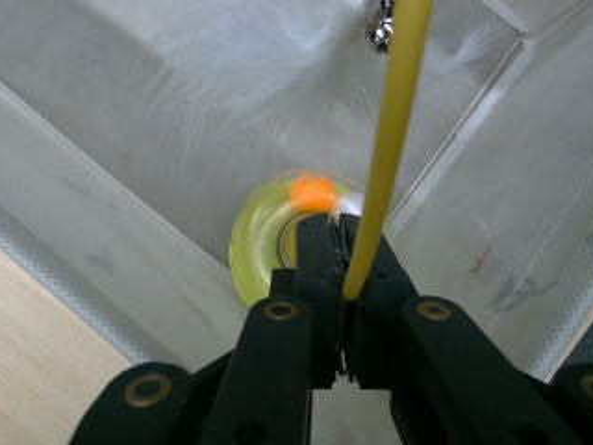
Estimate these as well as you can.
Depth estimate for the surface at (427,80), please.
[A] 0.289 metres
[B] 0.469 metres
Answer: A
How far off is the surface at (132,39) from whoever took this picture?
[A] 0.745 metres
[B] 0.463 metres
[C] 0.288 metres
[D] 1.198 metres
Answer: C
Could you figure out which of the surface at (551,84) and the surface at (165,114) is farther away?
[A] the surface at (165,114)
[B] the surface at (551,84)
Answer: A
So how far away from us is the surface at (254,316) in this picture?
[A] 0.007 metres
[B] 0.034 metres
[C] 0.015 metres
[D] 0.073 metres
Answer: D
If I'm looking through this camera, how far away is the surface at (156,30)?
[A] 0.131 metres
[B] 0.288 metres
Answer: B
What distance is the surface at (278,143) from the camera at?
[A] 0.286 metres
[B] 0.163 metres
Answer: A
